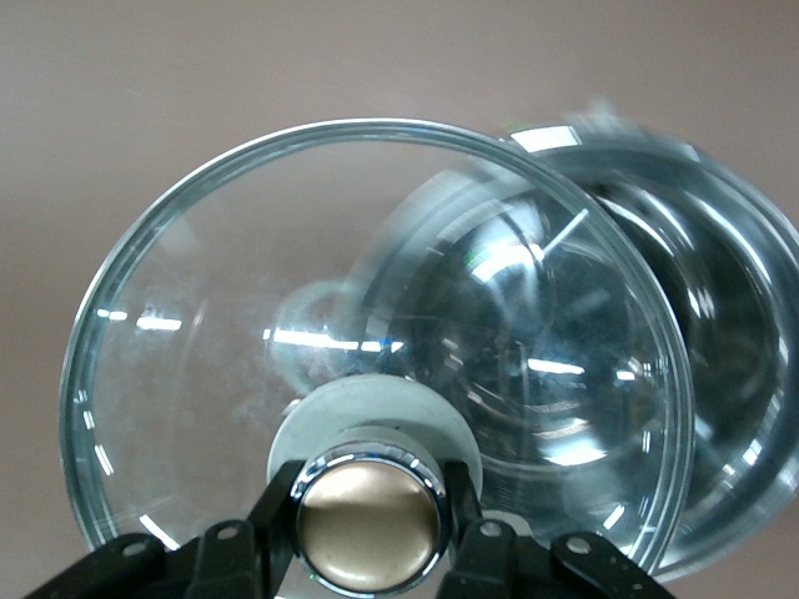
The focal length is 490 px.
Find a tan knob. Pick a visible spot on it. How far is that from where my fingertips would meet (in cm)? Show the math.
Where the fingertips would meet: pixel (373, 487), depth ≈ 16.4 cm
Tan knob: pixel (367, 514), depth ≈ 12.8 cm
Ahead = object depth - fingertip depth = 12.8 - 16.4 = -3.6 cm
Right of the fingertips ≈ 0.1 cm
Down from the fingertips ≈ -0.6 cm
Distance = sqrt(ahead^2 + right^2 + down^2) = sqrt((-3.6)^2 + 0.1^2 + (-0.6)^2) = 3.7 cm
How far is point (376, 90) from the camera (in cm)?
34.4
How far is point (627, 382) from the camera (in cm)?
19.2
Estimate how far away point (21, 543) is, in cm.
47.1
